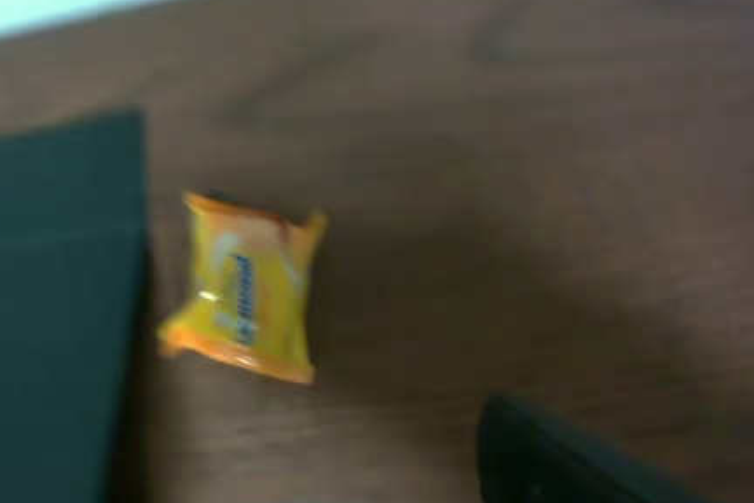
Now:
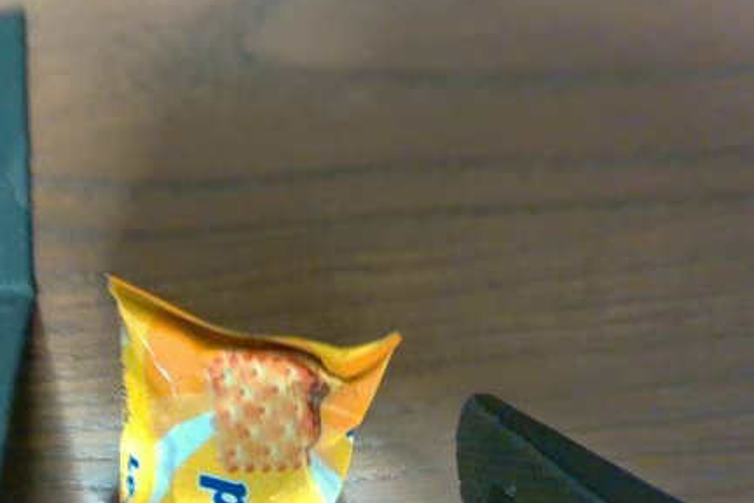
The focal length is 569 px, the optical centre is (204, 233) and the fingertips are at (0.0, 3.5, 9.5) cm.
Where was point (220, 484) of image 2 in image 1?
[240, 258]
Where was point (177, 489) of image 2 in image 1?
[221, 262]
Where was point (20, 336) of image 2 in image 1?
[138, 241]
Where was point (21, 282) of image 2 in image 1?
[138, 222]
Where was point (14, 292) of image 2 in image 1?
[134, 227]
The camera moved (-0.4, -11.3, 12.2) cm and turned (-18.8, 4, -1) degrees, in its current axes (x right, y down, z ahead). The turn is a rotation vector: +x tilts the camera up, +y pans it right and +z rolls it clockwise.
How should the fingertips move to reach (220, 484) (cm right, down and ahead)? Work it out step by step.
In image 1: (240, 258)
Lens distortion: small
Corrected for the turn = (240, 258) rotated by (18.8, -4, 1) degrees = (202, 67)
Shift in y = 67 - 484 = -417 px
Pixels from centre = 67 - 233 = -166 px
Depth = (focal length * move down - pixels from centre * move ahead) / shift = (569 * (-11.3) - (-166) * 12.2) / (-417) = (-6429.7 - (-2025.2)) / (-417) = -4404.5 / (-417) = 10.6 cm
Right of the camera = (x - centre x) * depth / focal length = (220 - 204) * 10.6 / 569 = 0.3 cm
Down from the camera = (y - centre y) * depth / focal length = (484 - 233) * 10.6 / 569 = 4.7 cm
Offset = (right, down, depth) - fingertips = (0.3, 4.7, 10.6) - (0.0, 3.5, 9.5) = (0.3, 1.2, 1.1) cm
Would the fingertips close on that exact spot? maybe
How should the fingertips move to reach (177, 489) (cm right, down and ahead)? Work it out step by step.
In image 1: (221, 262)
Lens distortion: small
Corrected for the turn = (221, 262) rotated by (18.8, -4, 1) degrees = (182, 71)
Shift in y = 71 - 489 = -418 px
Pixels from centre = 71 - 233 = -162 px
Depth = (focal length * move down - pixels from centre * move ahead) / shift = (569 * (-11.3) - (-162) * 12.2) / (-418) = (-6429.7 - (-1976.4)) / (-418) = -4453.3 / (-418) = 10.7 cm
Right of the camera = (x - centre x) * depth / focal length = (177 - 204) * 10.7 / 569 = -0.5 cm
Down from the camera = (y - centre y) * depth / focal length = (489 - 233) * 10.7 / 569 = 4.8 cm
Offset = (right, down, depth) - fingertips = (-0.5, 4.8, 10.7) - (0.0, 3.5, 9.5) = (-0.5, 1.3, 1.2) cm
Would the fingertips close on that exact spot? maybe
